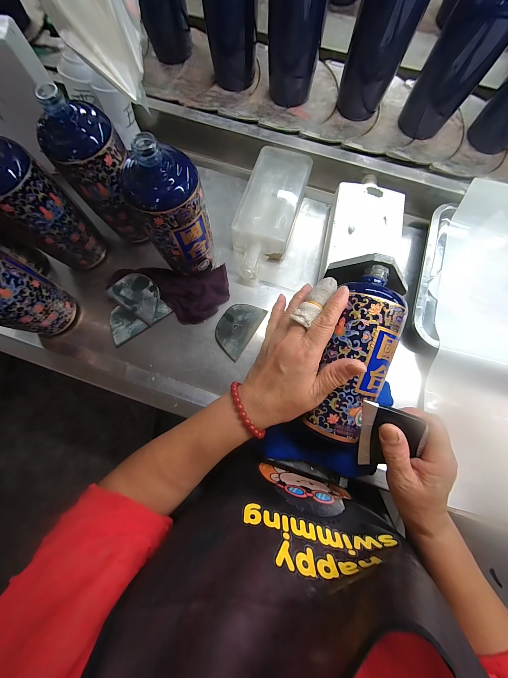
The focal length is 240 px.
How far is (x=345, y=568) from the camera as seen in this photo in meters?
0.211

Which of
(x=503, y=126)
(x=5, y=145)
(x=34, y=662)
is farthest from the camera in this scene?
(x=503, y=126)

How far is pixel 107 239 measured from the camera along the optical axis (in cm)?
41.7

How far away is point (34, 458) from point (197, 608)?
110.0 cm

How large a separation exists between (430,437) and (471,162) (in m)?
0.487

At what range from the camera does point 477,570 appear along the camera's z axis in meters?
0.247

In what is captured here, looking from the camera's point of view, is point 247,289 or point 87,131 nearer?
point 87,131

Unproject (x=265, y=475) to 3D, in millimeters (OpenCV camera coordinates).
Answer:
(14, 173, 312)

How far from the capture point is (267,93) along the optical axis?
0.457 meters

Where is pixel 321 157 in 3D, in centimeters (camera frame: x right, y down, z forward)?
(11.4, -30.5, 41.2)

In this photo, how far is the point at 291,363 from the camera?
23.2cm

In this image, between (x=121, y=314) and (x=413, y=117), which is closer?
(x=121, y=314)

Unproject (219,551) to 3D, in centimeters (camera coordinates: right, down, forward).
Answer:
(-2.8, 17.4, 20.1)

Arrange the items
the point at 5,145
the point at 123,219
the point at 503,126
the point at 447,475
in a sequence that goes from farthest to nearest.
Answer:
the point at 503,126 > the point at 123,219 > the point at 5,145 > the point at 447,475

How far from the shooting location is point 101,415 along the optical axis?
96.1 cm

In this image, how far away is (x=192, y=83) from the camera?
462 millimetres

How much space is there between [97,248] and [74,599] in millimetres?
413

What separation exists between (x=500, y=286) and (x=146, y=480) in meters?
0.569

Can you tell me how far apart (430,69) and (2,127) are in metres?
0.652

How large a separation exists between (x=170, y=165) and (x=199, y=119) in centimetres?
27.7

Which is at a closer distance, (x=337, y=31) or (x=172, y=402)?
(x=172, y=402)

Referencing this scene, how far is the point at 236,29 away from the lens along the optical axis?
388mm

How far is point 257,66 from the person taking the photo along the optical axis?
0.460 m
